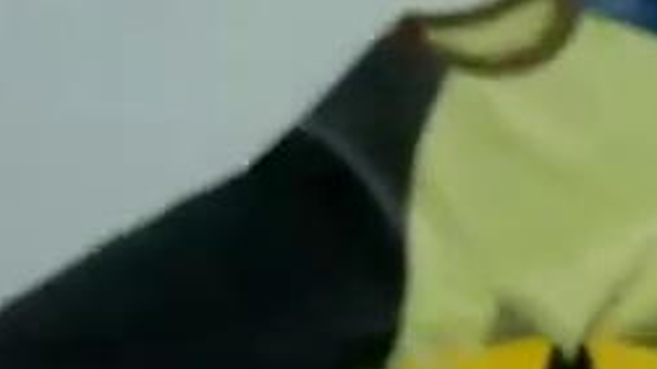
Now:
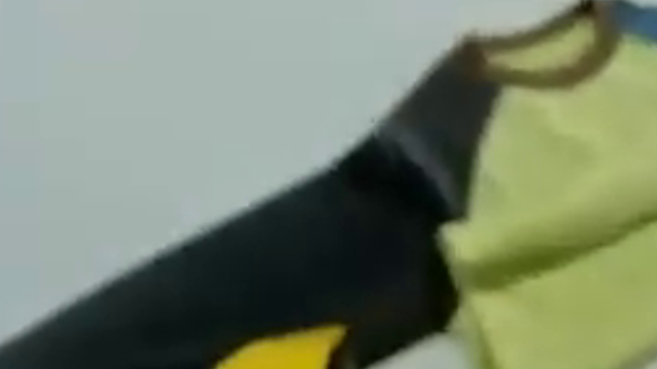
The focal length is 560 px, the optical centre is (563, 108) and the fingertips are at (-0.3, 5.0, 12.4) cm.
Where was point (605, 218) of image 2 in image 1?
[563, 229]
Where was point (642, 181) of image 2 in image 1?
[604, 186]
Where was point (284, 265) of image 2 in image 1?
[196, 281]
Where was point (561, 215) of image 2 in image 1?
[512, 225]
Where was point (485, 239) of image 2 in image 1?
[426, 251]
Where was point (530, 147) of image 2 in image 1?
[477, 144]
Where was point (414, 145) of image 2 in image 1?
[344, 141]
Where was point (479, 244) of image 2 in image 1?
[419, 257]
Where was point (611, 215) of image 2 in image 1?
[569, 225]
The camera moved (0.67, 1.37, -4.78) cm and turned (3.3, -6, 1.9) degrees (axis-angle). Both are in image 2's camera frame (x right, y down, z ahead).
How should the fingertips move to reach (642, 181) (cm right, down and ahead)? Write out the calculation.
Match in image 1: (604, 186)
Lens distortion: small
Without the rotation = (604, 186) rotated by (-3.3, 6, -1.9) degrees = (668, 218)
Shift in y = 218 - 181 = 37 px
Pixels from centre = 218 - 108 = 110 px
Depth = (focal length * move down - pixels from centre * move ahead) / shift = (560 * 1.37 - 110 * (-4.78)) / 37 = (767.2 - (-525.8)) / 37 = 1293 / 37 = 34.9 cm
Right of the camera ≈ 5.0 cm
Down from the camera ≈ 4.7 cm
Offset = (right, down, depth) - fingertips = (5.0, 4.7, 34.9) - (-0.3, 5.0, 12.4) = (5.3, -0.3, 22.5) cm
Would the fingertips close on that exact spot? no
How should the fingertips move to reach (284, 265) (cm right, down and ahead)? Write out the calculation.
Match in image 1: (196, 281)
Lens distortion: too large to triangulate
Depth by eye ≈ 27.3 cm
Right of the camera ≈ -15.5 cm
Down from the camera ≈ 8.7 cm
Offset = (right, down, depth) - fingertips = (-15.5, 8.7, 27.3) - (-0.3, 5.0, 12.4) = (-15.2, 3.7, 14.9) cm
Would the fingertips close on that exact spot? no
